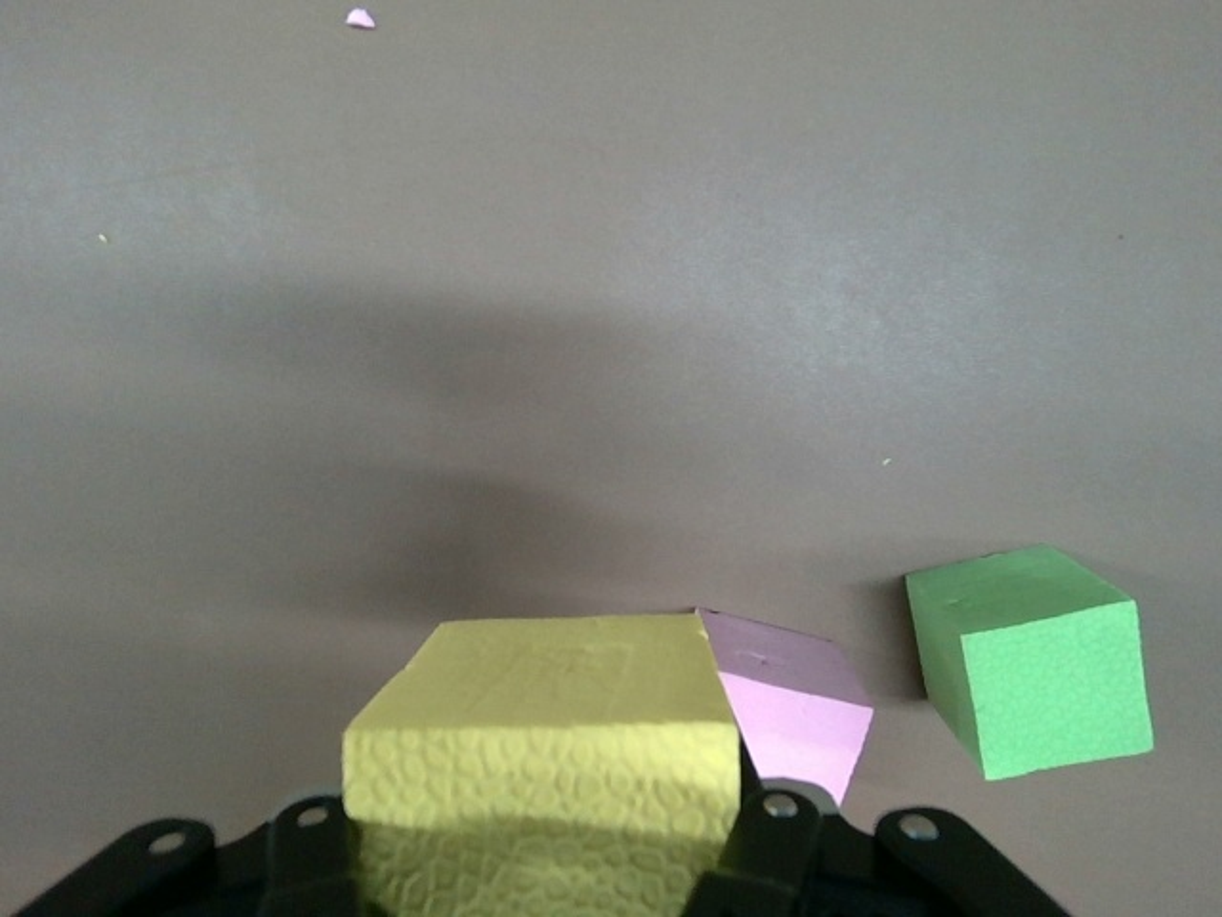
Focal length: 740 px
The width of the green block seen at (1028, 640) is 3.1 inches.
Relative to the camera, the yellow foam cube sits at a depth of 4.5 inches.
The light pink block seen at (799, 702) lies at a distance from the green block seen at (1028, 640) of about 3.3 inches.
